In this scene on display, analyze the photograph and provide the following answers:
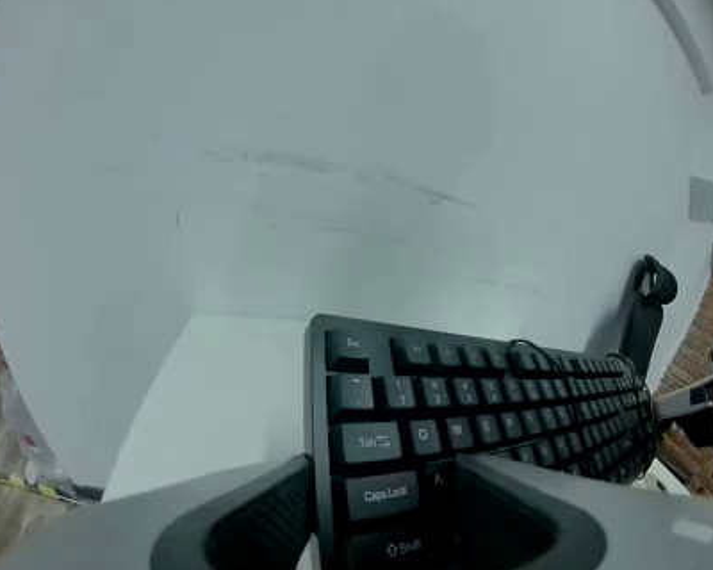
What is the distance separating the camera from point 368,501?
0.241 ft

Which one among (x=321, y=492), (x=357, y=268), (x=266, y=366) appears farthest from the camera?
(x=357, y=268)

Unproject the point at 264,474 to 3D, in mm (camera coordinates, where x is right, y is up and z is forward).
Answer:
(-29, -55, 67)

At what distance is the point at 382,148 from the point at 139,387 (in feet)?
2.337

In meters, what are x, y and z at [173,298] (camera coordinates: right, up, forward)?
(-0.350, -0.016, 0.473)

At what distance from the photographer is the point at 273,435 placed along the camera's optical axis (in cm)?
26.8

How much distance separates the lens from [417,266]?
558 mm

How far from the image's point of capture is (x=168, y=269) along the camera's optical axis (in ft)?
1.493

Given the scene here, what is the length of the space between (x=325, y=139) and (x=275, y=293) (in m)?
0.288

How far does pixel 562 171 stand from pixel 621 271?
1.771ft

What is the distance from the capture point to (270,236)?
1.569 ft

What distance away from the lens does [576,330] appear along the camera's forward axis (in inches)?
30.40

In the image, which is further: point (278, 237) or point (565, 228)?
point (565, 228)

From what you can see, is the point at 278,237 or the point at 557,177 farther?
the point at 557,177

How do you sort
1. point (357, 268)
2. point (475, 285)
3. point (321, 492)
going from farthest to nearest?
point (475, 285) > point (357, 268) > point (321, 492)

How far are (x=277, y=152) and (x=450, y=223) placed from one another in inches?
13.85

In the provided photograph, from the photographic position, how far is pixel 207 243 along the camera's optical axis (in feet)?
1.501

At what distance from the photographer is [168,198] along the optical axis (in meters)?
0.417

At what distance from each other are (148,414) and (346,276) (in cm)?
39.3

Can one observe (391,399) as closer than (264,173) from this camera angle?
Yes

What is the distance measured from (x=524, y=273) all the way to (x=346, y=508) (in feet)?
2.357

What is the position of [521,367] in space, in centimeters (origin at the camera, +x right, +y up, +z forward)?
(8.4, -4.1, 11.7)

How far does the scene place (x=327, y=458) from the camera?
0.272 feet
